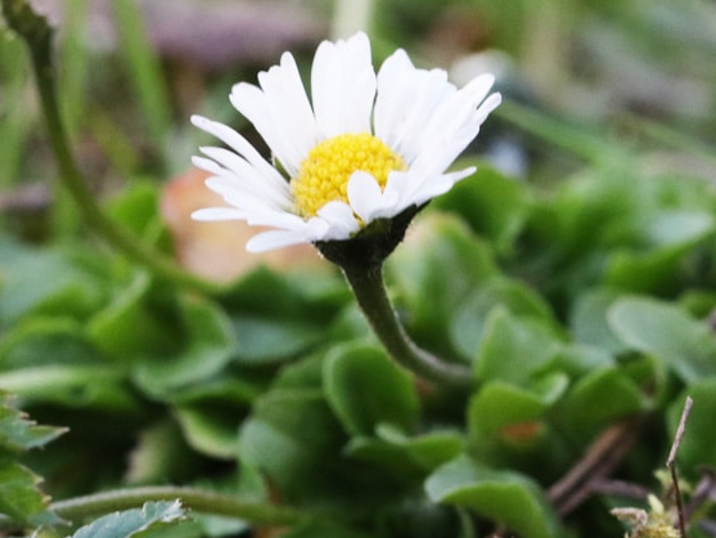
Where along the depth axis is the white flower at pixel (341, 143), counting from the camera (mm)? 156
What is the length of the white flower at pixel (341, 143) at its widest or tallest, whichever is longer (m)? 0.024
